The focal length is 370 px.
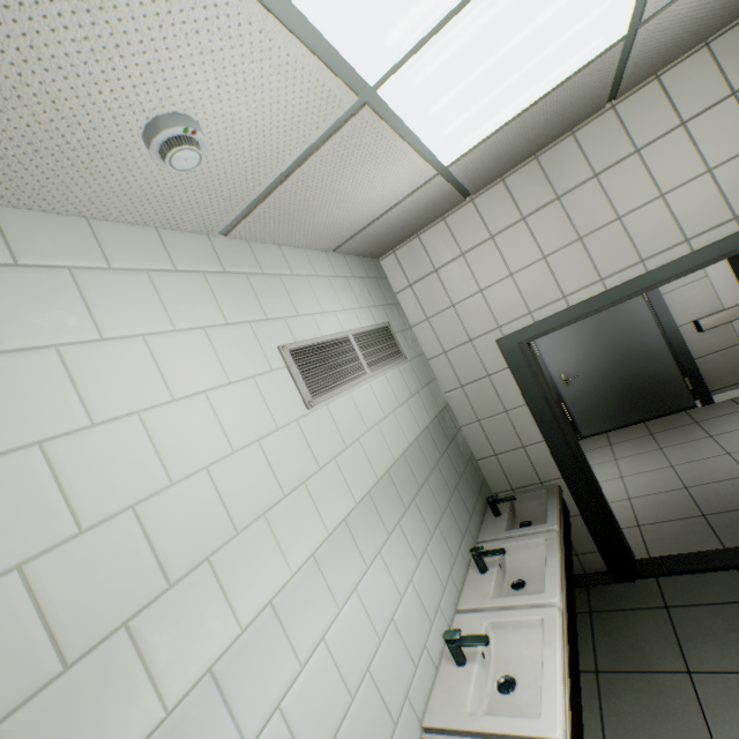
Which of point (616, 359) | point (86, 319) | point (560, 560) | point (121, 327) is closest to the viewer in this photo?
point (86, 319)

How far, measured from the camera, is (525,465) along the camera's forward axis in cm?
313

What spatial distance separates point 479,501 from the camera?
3006mm

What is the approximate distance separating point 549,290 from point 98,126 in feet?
9.04

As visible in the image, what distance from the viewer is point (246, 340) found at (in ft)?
5.35

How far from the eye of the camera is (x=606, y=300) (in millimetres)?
2629

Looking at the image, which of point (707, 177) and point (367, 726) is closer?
point (367, 726)

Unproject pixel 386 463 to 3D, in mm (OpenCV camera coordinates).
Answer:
(97, 543, 2133)

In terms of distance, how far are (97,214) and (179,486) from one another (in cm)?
96

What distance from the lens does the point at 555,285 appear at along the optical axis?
2766 millimetres

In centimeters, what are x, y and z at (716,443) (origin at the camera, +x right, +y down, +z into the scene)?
(387, 83, 412)

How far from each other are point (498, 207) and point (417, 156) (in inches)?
47.2

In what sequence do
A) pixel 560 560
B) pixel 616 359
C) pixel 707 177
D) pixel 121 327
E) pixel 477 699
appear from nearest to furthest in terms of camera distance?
1. pixel 121 327
2. pixel 477 699
3. pixel 560 560
4. pixel 707 177
5. pixel 616 359

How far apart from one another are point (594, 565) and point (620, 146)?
316cm

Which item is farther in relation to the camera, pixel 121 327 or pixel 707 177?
pixel 707 177

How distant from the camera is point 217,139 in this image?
1194 mm

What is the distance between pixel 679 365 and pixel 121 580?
6.46 m

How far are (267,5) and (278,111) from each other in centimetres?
31

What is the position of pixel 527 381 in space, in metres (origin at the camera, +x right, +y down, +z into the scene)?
(1.27, 0.10, 2.97)

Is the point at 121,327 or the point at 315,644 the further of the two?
the point at 315,644

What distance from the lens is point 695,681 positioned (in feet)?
6.91

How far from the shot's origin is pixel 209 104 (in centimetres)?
106

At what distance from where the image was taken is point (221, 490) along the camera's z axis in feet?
4.13
